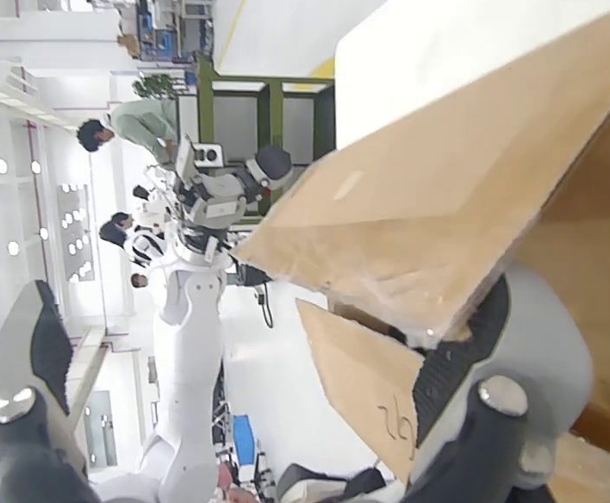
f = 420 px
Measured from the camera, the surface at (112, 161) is 6.71 meters away.
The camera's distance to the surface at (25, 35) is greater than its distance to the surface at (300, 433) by 2.44 meters.
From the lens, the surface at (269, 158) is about 0.50 meters away.
